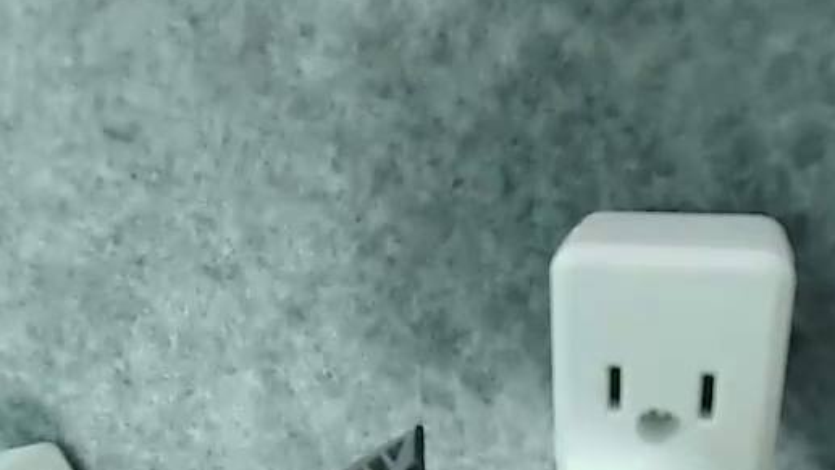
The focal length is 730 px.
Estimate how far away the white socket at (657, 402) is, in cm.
9.7
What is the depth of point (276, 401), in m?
0.146
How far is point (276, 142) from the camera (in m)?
0.126
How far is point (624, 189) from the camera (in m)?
0.109
